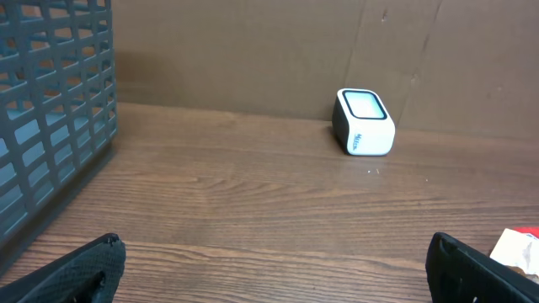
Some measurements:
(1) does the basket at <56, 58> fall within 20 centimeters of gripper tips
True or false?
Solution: false
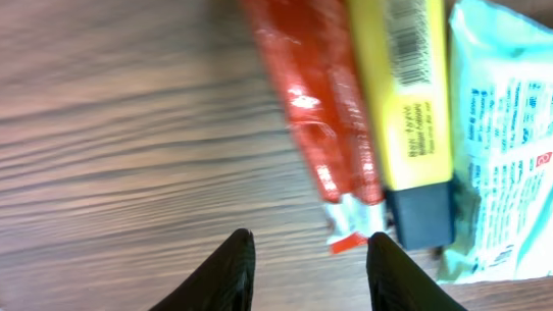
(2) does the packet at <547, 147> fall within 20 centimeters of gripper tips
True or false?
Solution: true
